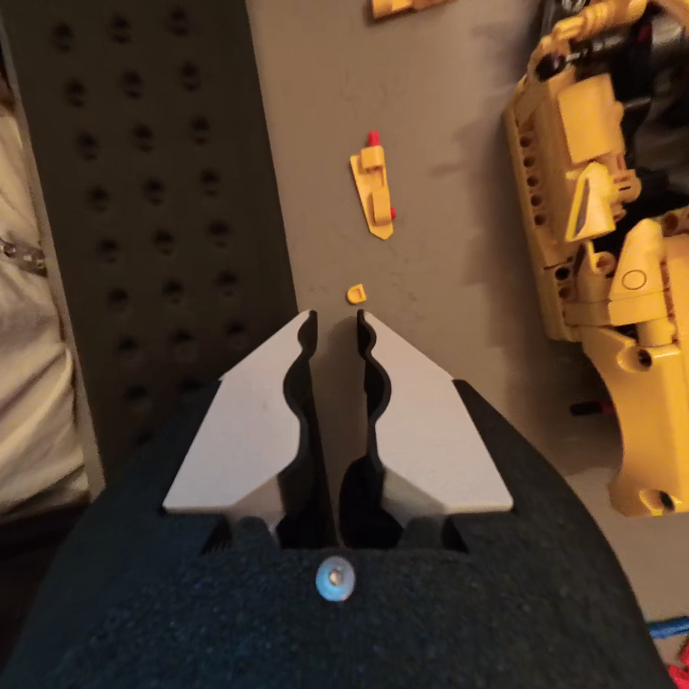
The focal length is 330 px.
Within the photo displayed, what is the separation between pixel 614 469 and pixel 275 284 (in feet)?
0.578

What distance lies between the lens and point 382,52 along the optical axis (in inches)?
5.85

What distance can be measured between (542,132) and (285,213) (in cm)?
10.8

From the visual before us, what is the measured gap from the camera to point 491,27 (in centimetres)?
14.3

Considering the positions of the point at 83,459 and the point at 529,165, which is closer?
the point at 529,165

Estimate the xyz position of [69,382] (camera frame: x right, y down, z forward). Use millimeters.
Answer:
(-141, 20, 168)

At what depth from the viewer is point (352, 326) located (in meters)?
0.160

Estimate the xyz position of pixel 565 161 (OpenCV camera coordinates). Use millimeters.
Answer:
(74, -61, 113)

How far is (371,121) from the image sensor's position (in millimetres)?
152

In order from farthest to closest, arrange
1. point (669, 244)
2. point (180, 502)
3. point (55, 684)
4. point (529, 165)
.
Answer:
point (529, 165) > point (669, 244) > point (180, 502) > point (55, 684)

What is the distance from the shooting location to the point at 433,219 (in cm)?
15.3

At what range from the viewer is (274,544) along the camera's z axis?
2.23 inches

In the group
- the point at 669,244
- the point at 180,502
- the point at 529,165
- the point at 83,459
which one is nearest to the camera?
the point at 180,502

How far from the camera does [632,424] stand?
11.1 cm

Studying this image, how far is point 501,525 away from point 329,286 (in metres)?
0.122

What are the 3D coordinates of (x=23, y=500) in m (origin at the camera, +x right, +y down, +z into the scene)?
(-0.156, 0.076, 0.158)

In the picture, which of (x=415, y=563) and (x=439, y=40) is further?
(x=439, y=40)

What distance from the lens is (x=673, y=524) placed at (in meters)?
0.151

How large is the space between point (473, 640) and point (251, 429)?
0.056 metres

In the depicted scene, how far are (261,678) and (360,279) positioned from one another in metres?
0.139

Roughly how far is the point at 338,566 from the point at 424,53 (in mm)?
191

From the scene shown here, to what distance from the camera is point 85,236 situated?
142 millimetres

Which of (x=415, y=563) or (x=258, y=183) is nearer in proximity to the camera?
(x=415, y=563)
